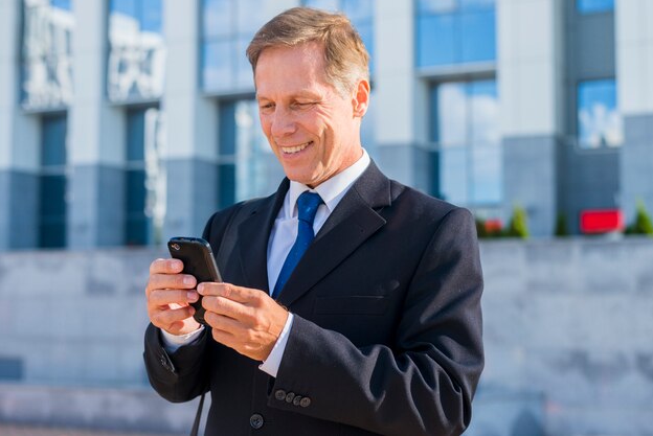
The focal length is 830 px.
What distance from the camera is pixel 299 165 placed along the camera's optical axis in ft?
7.37

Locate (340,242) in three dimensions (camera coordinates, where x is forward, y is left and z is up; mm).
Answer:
(2195, -37, -64)

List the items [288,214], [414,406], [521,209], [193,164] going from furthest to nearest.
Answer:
[193,164], [521,209], [288,214], [414,406]

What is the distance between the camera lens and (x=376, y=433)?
2.11 m

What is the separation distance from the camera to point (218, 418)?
2284mm

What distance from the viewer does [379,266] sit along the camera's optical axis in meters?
2.16

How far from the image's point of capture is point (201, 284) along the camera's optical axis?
191 cm

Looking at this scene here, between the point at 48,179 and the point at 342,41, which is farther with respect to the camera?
the point at 48,179

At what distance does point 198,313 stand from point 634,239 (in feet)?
33.3

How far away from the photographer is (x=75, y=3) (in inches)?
1071

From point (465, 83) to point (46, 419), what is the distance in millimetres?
16385

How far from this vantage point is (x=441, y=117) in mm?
23748

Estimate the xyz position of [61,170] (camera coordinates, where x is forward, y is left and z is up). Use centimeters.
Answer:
(2930, 936, 166)

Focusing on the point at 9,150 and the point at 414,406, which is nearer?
the point at 414,406

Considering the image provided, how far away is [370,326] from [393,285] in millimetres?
120

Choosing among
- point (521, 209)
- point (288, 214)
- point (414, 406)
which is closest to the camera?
point (414, 406)

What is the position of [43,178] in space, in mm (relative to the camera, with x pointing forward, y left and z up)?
(29327, 9994, 1404)

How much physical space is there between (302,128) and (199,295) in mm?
523

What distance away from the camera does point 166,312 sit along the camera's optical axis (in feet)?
6.89

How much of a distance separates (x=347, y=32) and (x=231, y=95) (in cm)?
2414

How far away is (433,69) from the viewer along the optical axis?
22.9 m

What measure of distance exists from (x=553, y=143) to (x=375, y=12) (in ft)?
20.4

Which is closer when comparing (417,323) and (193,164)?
(417,323)
